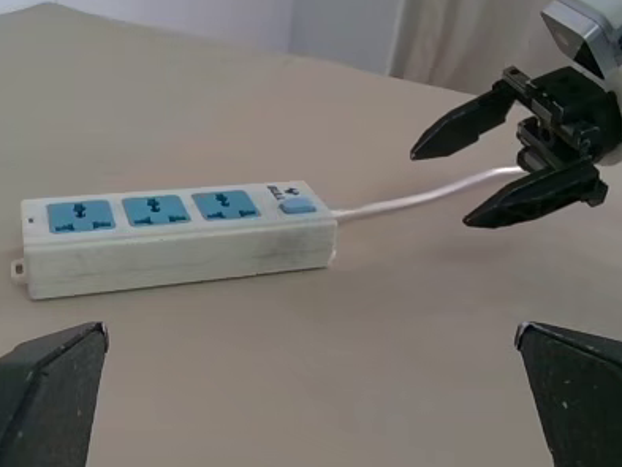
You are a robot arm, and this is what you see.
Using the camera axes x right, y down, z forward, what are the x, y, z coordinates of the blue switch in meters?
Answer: (0.031, -0.057, 0.380)
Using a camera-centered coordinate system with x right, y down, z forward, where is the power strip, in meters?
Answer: (-0.075, -0.031, 0.339)
